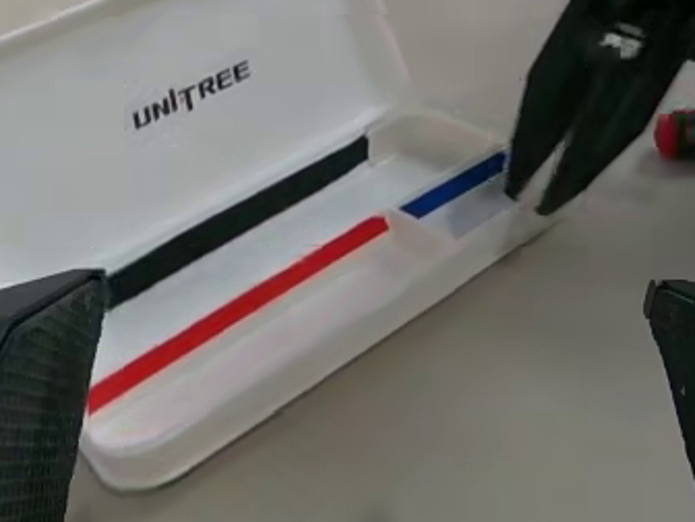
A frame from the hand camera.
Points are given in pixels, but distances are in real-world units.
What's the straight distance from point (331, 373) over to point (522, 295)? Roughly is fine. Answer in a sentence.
It's about 0.07 meters.
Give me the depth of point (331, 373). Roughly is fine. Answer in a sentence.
That's 0.25 meters.
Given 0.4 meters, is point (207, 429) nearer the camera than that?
Yes
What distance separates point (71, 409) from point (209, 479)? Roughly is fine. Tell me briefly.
Just about 0.15 meters.
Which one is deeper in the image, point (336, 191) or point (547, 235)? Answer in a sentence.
Point (336, 191) is farther.
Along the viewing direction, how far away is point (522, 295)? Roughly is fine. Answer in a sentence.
I'd estimate 0.26 meters.
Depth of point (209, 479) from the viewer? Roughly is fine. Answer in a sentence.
The depth is 0.23 meters.
